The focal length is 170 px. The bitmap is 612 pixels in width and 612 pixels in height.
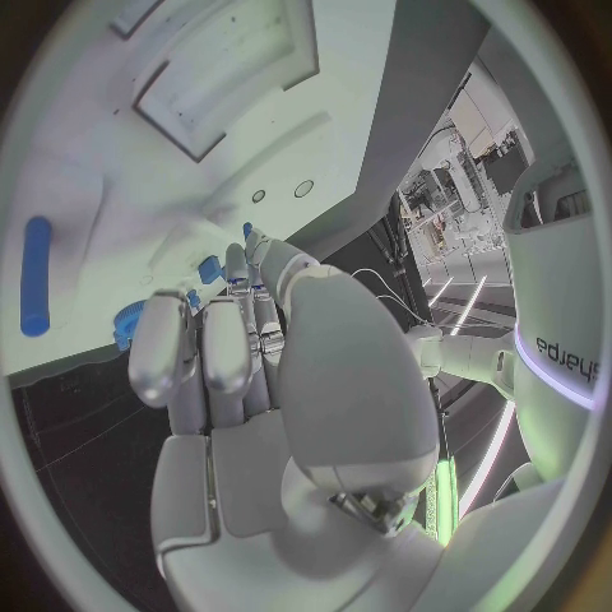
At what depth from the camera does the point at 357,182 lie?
219 mm

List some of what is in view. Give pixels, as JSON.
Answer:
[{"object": "blue cylinder", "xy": [37, 291]}]

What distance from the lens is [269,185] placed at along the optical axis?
0.128m

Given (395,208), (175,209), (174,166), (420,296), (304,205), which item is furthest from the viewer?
(420,296)

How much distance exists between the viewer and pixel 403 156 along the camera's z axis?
0.202 metres

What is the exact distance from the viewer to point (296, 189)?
153mm

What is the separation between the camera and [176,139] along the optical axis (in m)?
0.045

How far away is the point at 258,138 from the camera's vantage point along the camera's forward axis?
0.085 meters

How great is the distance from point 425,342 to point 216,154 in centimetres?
51.7

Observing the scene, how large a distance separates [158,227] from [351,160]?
7.41 inches

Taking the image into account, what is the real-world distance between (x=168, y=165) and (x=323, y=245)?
41.8 centimetres

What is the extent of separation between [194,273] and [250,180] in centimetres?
11.0

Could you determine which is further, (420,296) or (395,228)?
(420,296)

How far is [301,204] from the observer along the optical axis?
18.6cm

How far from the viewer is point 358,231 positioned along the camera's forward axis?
545 mm

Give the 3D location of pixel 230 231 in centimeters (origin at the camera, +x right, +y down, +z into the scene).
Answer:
(-6.6, -5.6, 15.1)

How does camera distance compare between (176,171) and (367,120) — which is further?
(367,120)

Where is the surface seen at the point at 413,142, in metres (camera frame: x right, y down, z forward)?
(0.164, -0.188, 0.173)
